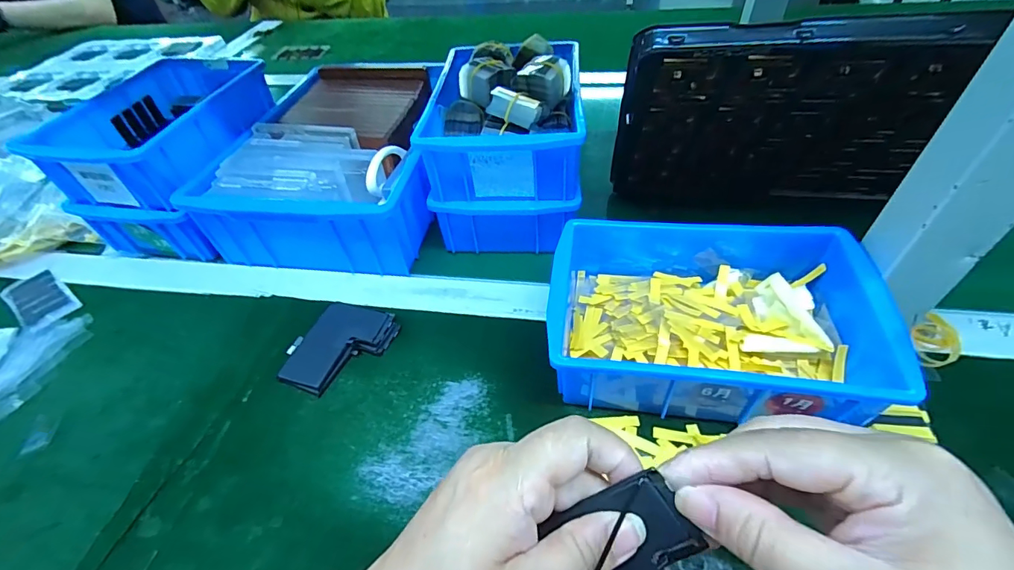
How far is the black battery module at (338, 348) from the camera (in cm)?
35.1
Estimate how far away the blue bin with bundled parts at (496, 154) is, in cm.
39.2
